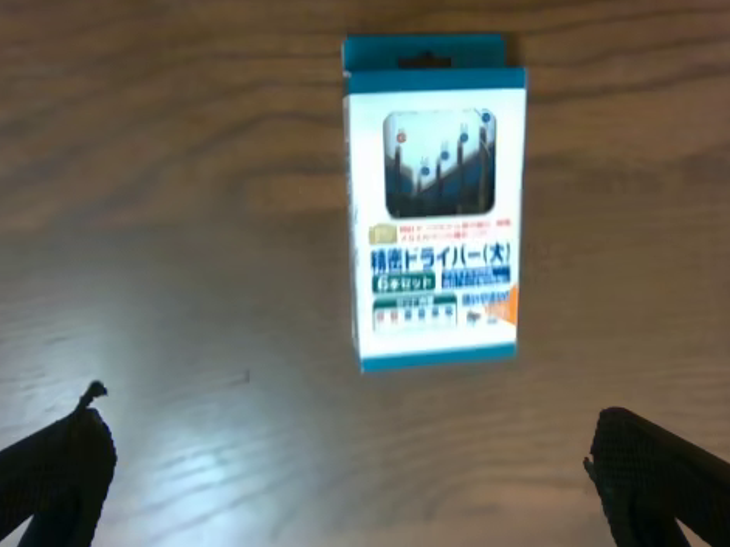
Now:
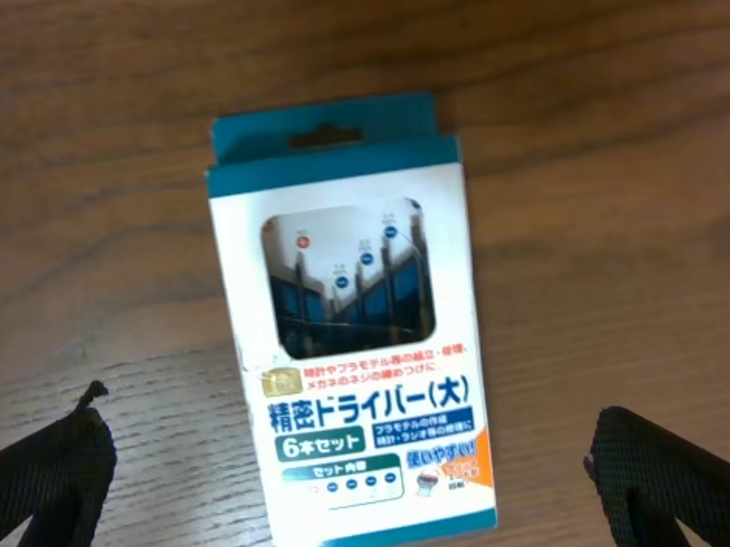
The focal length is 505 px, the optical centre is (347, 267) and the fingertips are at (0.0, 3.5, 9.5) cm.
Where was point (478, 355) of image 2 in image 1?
[519, 229]
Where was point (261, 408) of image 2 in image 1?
[365, 252]
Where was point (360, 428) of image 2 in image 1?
[433, 272]
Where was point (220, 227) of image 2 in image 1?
[353, 116]
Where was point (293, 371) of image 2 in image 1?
[392, 227]
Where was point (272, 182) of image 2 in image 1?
[392, 87]
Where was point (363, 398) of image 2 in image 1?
[438, 251]
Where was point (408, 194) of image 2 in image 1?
[487, 107]
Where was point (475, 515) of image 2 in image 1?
[501, 344]
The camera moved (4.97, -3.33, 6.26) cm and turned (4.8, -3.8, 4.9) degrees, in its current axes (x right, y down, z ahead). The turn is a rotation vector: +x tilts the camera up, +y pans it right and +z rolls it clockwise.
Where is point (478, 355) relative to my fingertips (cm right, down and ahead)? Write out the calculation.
Match in image 1: (519, 229)
Lens distortion: small
Without the rotation = (519, 229) rotated by (-4.8, 3.8, -4.9) degrees = (554, 255)
Parallax in y = 255 - 355 = -100 px
Pixels from centre = 255 - 267 = -12 px
Depth = (focal length · move down - pixels from centre · move ahead) / parallax = (505 · (-3.33) - (-12) · 6.26) / (-100) = (-1681.65 - (-75.12)) / (-100) = -1606.53 / (-100) = 16.1 cm
Right of the camera = (x - centre x) · depth / focal length = (478 - 347) · 16.1 / 505 = 4.2 cm
Down from the camera = (y - centre y) · depth / focal length = (355 - 267) · 16.1 / 505 = 2.8 cm
Offset = (right, down, depth) - fingertips = (4.2, 2.8, 16.1) - (0.0, 3.5, 9.5) = (4.2, -0.7, 6.6) cm
Between the fingers? no
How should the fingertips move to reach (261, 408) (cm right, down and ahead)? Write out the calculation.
Match in image 1: (365, 252)
Lens distortion: small
Without the rotation = (365, 252) rotated by (-4.8, 3.8, -4.9) degrees = (399, 291)
Parallax in x = 399 - 261 = 138 px
Pixels from centre = 399 - 347 = 52 px
Depth = (focal length · move right - pixels from centre · move ahead) / parallax = (505 · 4.97 - 52 · 6.26) / 138 = (2509.85 - 325.52) / 138 = 2184.33 / 138 = 15.8 cm
Right of the camera = (x - centre x) · depth / focal length = (261 - 347) · 15.8 / 505 = -2.7 cm
Down from the camera = (y - centre y) · depth / focal length = (408 - 267) · 15.8 / 505 = 4.4 cm
Offset = (right, down, depth) - fingertips = (-2.7, 4.4, 15.8) - (0.0, 3.5, 9.5) = (-2.7, 0.9, 6.3) cm
Between the fingers? no
